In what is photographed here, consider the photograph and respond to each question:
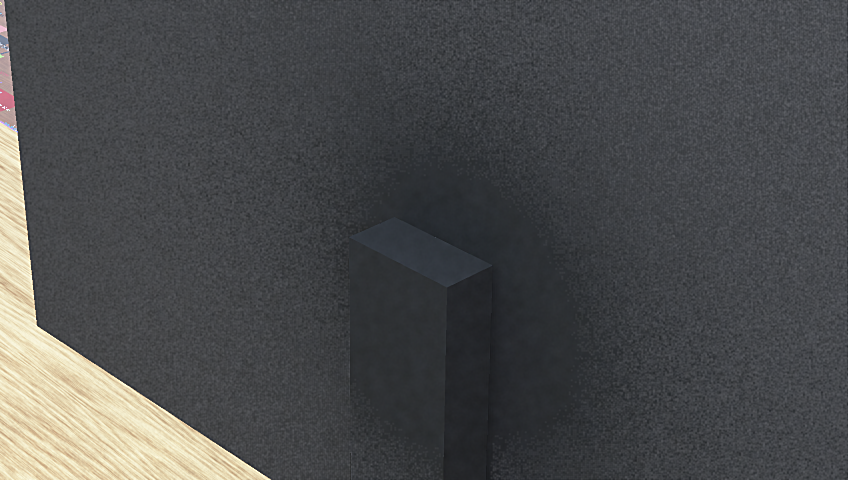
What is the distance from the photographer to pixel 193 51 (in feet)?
2.733

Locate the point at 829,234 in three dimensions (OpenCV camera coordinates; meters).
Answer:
(0.130, -0.002, 0.609)

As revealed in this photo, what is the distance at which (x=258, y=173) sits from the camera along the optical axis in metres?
0.828

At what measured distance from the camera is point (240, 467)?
3.584ft

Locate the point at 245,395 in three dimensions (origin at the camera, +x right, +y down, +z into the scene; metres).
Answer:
(-0.084, 0.074, 0.896)

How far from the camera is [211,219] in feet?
2.845

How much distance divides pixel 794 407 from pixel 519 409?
0.139 m

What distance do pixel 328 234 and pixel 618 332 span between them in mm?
161

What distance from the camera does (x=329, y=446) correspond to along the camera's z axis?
2.817 ft

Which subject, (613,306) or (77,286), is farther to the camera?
(77,286)

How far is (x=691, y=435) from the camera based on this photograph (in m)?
0.686

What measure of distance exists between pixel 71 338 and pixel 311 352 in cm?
20.9

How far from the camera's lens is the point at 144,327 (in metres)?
0.943

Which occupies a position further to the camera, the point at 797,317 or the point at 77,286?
the point at 77,286

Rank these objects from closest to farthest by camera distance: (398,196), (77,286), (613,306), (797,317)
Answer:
(797,317)
(613,306)
(398,196)
(77,286)

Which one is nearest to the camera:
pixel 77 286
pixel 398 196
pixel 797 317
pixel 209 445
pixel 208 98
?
pixel 797 317

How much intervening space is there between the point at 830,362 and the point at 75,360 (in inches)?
26.29

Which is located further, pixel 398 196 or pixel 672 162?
pixel 398 196

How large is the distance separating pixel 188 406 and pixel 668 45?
0.393 metres

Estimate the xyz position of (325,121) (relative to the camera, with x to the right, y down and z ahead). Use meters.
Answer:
(-0.041, -0.049, 0.781)

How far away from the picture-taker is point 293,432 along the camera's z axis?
0.877 m

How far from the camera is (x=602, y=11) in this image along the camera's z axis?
0.648 m

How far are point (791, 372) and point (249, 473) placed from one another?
50.8cm
